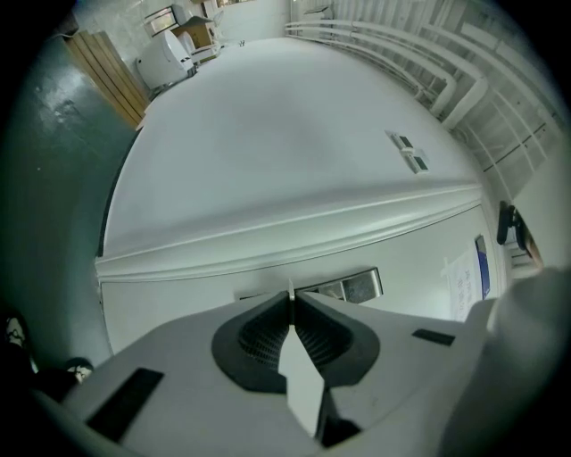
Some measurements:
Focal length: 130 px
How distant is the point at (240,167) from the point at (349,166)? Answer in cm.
32.1 centimetres
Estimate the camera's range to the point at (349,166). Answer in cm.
35.8 centimetres
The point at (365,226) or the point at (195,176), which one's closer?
the point at (365,226)
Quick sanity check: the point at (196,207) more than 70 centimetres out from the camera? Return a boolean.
false
